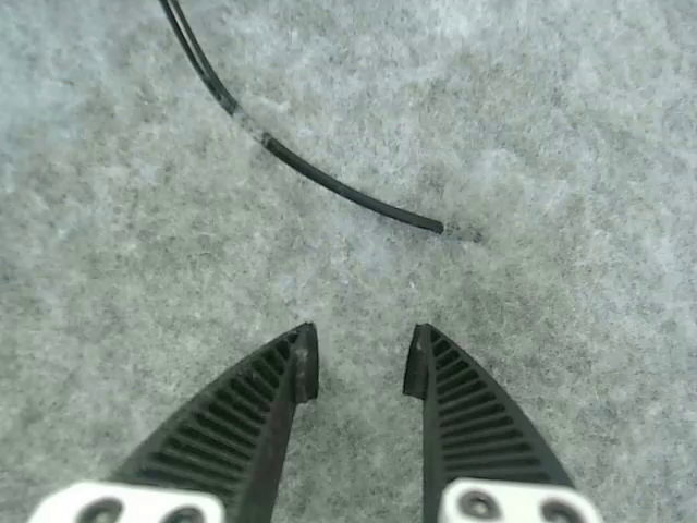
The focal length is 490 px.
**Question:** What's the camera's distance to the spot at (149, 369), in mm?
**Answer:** 116 millimetres.

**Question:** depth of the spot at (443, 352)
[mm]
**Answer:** 118 millimetres.

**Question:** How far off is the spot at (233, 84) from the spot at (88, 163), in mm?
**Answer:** 39 millimetres.

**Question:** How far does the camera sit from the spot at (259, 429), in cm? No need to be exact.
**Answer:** 9 centimetres.

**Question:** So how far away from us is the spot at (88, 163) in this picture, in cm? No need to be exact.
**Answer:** 11 centimetres.

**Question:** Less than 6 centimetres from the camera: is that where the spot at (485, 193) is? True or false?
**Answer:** False.

